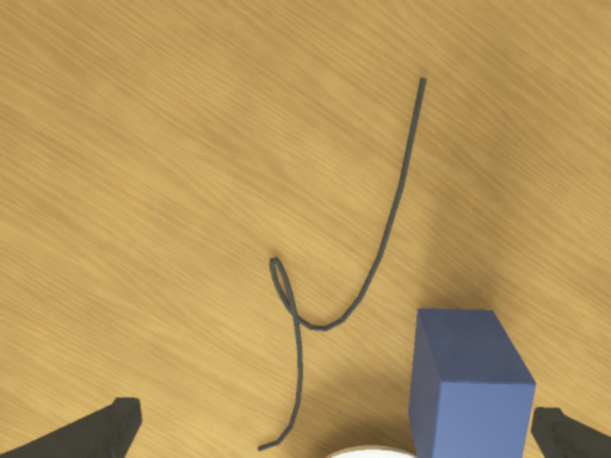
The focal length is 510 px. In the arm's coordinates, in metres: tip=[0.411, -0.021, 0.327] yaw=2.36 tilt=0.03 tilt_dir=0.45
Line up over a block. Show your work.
Block: at (468, 387)
Going straight down, the gripper lands at: (331, 173)
Offset right in the image ≈ 0.087 m
Offset up in the image ≈ -0.113 m
Image right, in the arm's axes = (cos(yaw), sin(yaw)) = (cos(2.36), sin(2.36)) = (-0.710, 0.704)
Image up, in the arm's axes = (-sin(yaw), cos(yaw)) = (-0.704, -0.710)
Move = offset right × image right + offset up × image up = 0.087 × (-0.710, 0.704) + (-0.113) × (-0.704, -0.710) = (0.018, 0.141) m
New position = tip + move = (0.411, -0.021) + (0.018, 0.141) = (0.429, 0.120) m
Distance to move = √(0.018² + 0.141²) = 0.142 m
Lined up before the move (within 0.02 m)? 0.142 ≥ 0.02, so no
